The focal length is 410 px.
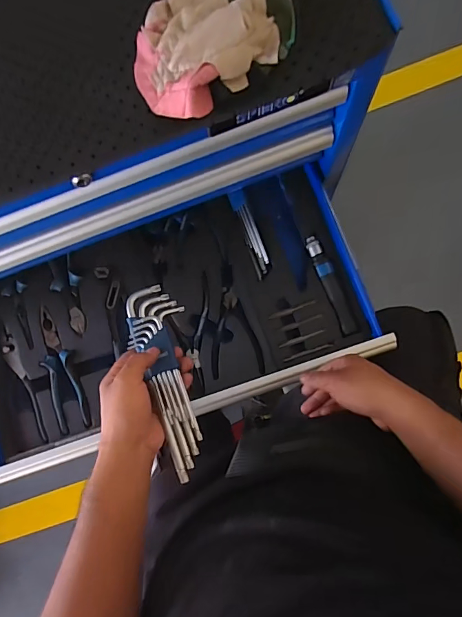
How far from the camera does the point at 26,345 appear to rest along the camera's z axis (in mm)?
628

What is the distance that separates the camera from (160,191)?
586mm

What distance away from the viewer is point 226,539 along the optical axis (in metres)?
0.328

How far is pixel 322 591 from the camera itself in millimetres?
253

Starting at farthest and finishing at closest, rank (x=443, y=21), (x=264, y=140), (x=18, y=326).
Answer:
(x=443, y=21) → (x=18, y=326) → (x=264, y=140)

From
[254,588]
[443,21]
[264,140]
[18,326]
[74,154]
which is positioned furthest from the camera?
[443,21]

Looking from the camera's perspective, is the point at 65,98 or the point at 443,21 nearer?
the point at 65,98

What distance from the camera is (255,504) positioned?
0.352m

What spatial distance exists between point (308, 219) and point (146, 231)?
0.252 metres

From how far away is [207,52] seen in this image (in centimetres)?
41.3

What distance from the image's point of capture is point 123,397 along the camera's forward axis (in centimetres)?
40.3

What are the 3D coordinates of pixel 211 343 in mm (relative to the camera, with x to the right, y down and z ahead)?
(-31, 55, 617)

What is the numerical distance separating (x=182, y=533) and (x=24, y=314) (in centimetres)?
43.6

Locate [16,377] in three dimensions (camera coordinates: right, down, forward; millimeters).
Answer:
(-339, 110, 618)

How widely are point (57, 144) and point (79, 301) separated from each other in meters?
0.265

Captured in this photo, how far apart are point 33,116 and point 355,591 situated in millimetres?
512

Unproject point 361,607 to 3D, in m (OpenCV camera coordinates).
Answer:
(0.078, 0.180, 0.236)

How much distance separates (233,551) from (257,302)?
0.382 meters

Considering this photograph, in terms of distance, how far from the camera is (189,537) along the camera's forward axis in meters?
0.368

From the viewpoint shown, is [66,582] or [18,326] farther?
[18,326]

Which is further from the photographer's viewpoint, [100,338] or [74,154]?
[100,338]

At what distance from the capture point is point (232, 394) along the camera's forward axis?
0.562 metres

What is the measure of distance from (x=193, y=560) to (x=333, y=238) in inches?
18.69
